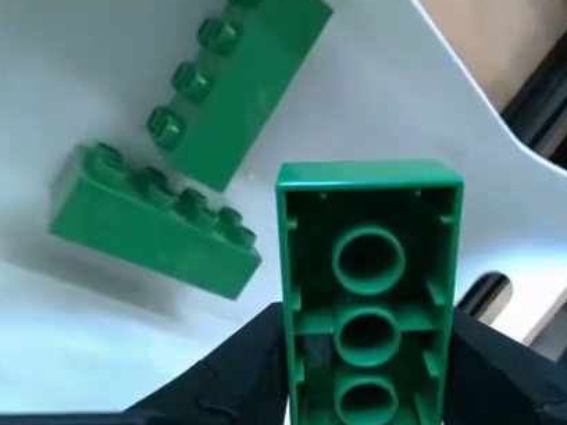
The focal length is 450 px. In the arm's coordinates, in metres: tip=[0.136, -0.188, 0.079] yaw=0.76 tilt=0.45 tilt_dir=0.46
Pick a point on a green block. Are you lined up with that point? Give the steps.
Green block: at (256, 40)
Going straight down, the gripper lands at: (360, 319)
Gap right in the image: about -0.004 m
Gap up in the image: about 0.059 m
Image right, in the arm's axes = (cos(yaw), sin(yaw)) = (cos(0.76), sin(0.76)) = (0.725, 0.689)
Image up, in the arm's axes = (-sin(yaw), cos(yaw)) = (-0.689, 0.725)
Move = gap right * image right + gap up * image up = -0.004 * (0.725, 0.689) + 0.059 * (-0.689, 0.725) = (-0.044, 0.040) m
New position = tip + move = (0.136, -0.188) + (-0.044, 0.040) = (0.092, -0.148) m
Distance to move = sqrt((-0.044)^2 + 0.040^2) = 0.059 m
Lined up (within 0.02 m)? 0.059 >= 0.02, so no
